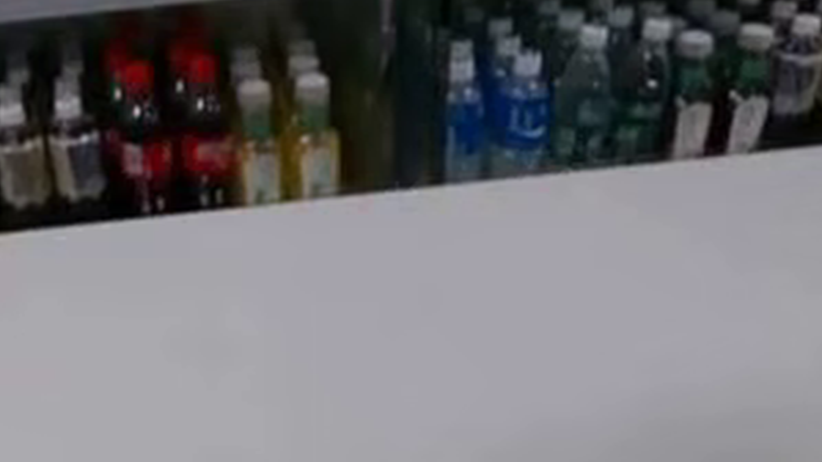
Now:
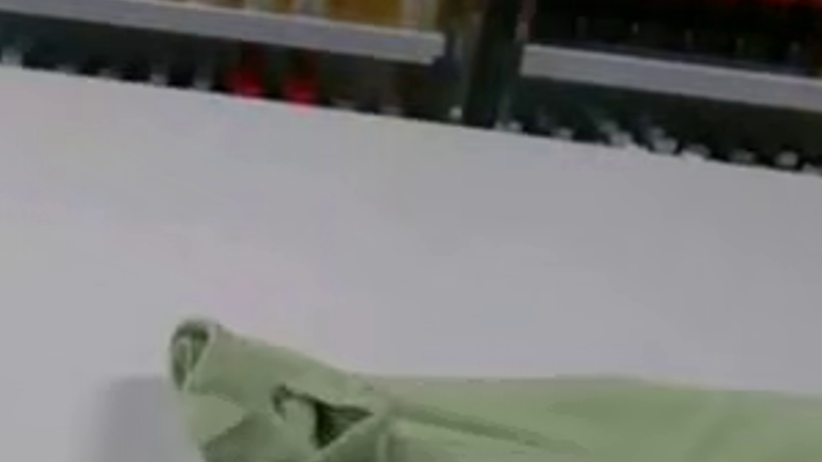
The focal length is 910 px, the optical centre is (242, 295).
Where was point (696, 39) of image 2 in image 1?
out of view
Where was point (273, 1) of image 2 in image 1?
out of view
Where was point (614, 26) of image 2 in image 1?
out of view
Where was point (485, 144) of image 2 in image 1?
[573, 212]
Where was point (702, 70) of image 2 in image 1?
out of view
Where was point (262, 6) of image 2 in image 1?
out of view
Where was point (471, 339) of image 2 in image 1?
out of view
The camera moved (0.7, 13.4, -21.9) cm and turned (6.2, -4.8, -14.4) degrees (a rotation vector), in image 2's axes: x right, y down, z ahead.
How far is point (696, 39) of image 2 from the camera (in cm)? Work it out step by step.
Match in image 1: out of view, so can't triangulate
Estimated depth ≈ 124.8 cm
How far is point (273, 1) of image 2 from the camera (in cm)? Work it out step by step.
Match in image 1: out of view, so can't triangulate
Estimated depth ≈ 125.1 cm
